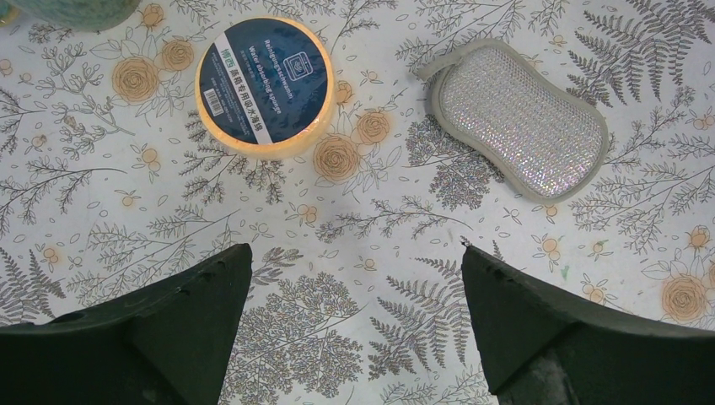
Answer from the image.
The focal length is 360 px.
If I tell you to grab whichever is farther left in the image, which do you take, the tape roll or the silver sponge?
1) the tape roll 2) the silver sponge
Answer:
1
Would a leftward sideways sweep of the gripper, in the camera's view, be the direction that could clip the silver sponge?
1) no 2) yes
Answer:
1
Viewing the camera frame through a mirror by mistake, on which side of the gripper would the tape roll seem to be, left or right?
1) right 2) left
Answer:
1
